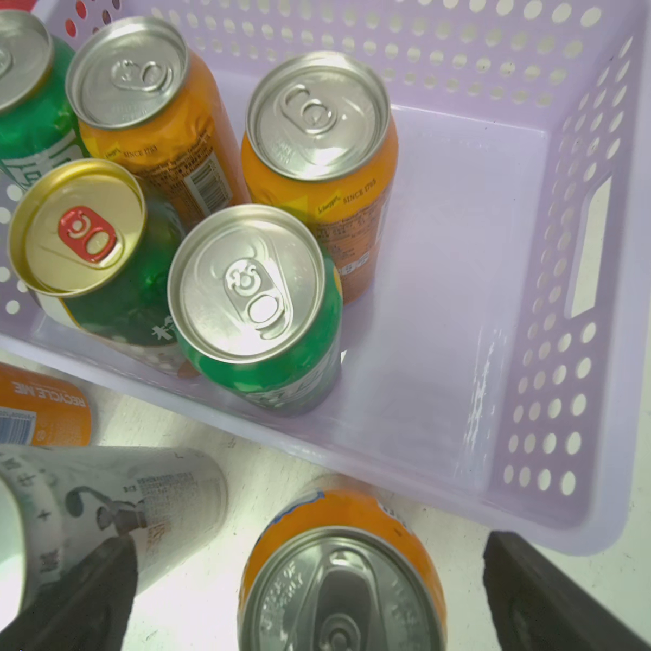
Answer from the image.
lateral correction for the grapefruit can located at <319, 147>: right
claw tip to the basket located at <478, 412> distance: 16.5 cm
remaining stroke from the gripper tips to the gold-topped can located at <94, 227>: 7.6 cm
sideways alignment to the gold-topped can located at <94, 227>: 7.3 cm left
TCP to the grapefruit can located at <319, 147> along tool axis: 8.8 cm
